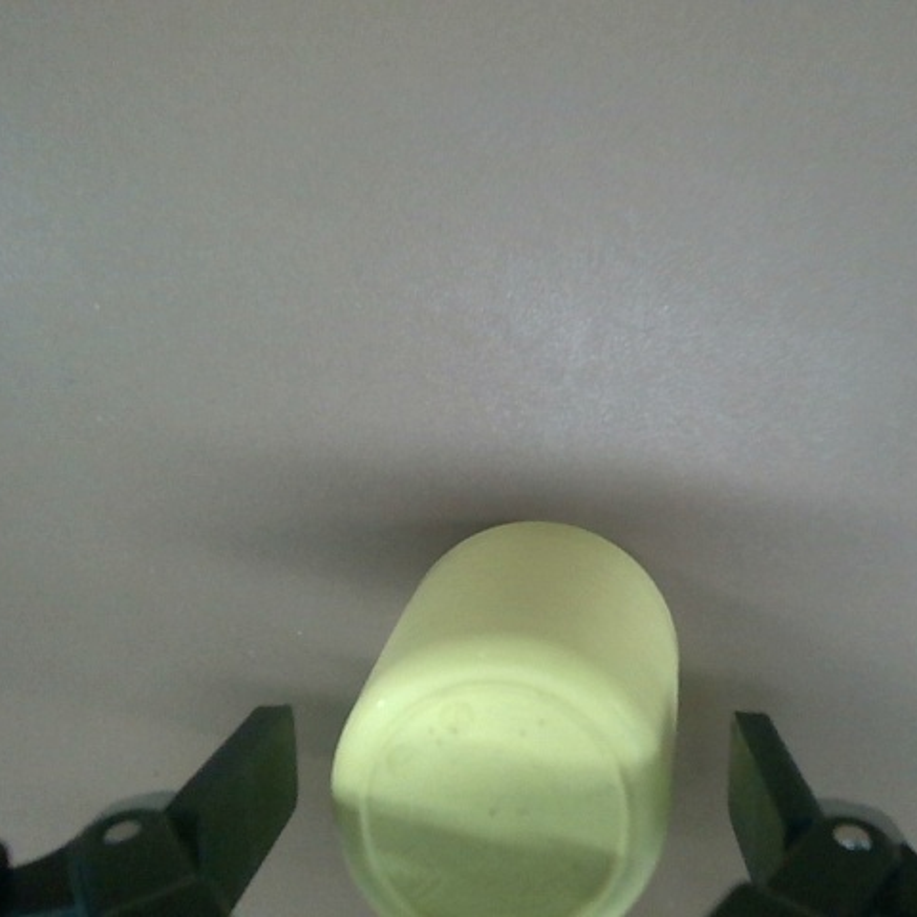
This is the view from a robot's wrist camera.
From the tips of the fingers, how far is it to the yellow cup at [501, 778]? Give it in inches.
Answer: about 1.8 inches
